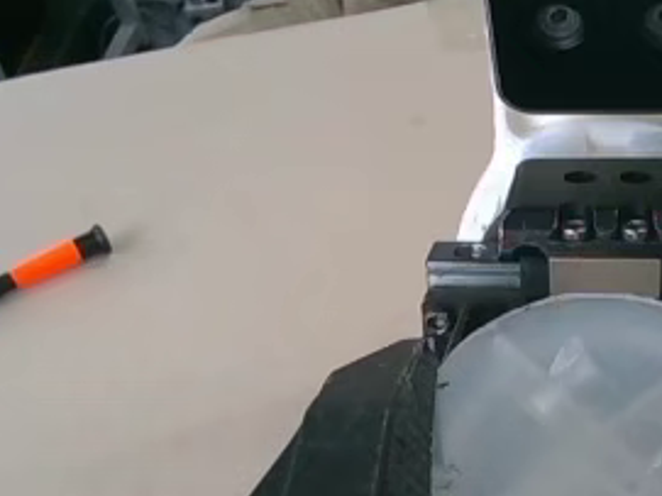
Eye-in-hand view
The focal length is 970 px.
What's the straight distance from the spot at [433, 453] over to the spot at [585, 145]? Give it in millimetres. I'd say 90mm.
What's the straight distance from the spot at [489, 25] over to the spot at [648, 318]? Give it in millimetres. I'd say 76mm.
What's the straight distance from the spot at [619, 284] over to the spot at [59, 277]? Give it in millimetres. I'd say 366mm.
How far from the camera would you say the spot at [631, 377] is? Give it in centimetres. Its depth is about 9.8cm.
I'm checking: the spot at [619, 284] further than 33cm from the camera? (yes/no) no
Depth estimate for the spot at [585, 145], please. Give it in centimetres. The camera is 17.2cm from the spot at [585, 145].
